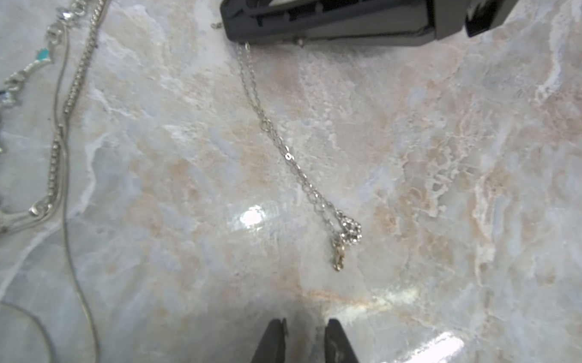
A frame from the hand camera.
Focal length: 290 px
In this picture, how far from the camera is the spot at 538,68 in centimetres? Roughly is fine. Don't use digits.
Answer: fifteen centimetres
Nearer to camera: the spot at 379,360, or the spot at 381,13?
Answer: the spot at 381,13
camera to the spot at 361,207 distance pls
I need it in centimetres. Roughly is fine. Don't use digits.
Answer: twelve centimetres
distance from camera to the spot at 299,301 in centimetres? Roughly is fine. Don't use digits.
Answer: ten centimetres
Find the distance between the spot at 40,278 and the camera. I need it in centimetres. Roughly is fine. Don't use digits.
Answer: ten centimetres
